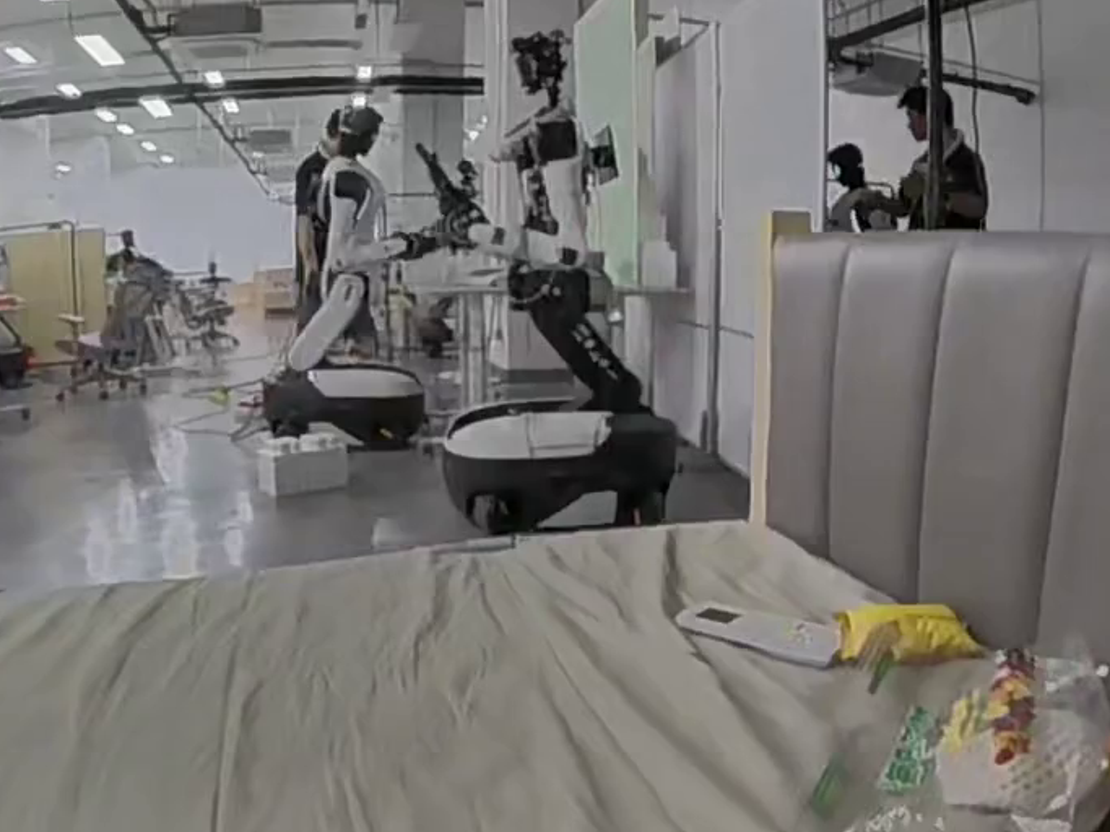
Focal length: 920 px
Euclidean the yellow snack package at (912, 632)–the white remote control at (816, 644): 79 millimeters
